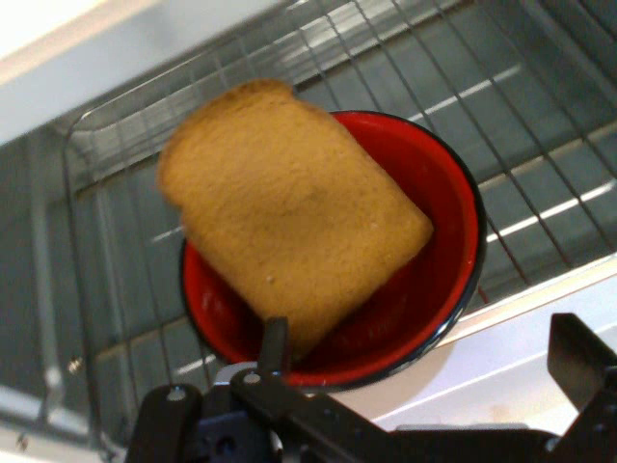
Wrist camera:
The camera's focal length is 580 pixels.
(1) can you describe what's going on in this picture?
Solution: a slice of bread is sitting in a red bowl with a dark rim, on top of a metal wire rack. black gripper parts poke in along the bottom edge. there are pale surfaces on either side of the rack.
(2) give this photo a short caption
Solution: bread slice in a red bowl on a wire rack
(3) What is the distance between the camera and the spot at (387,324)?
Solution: about 317 millimeters
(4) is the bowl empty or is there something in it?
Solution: it has something in it.
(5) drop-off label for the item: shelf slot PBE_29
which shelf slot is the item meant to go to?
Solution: shelf slot PBE_29
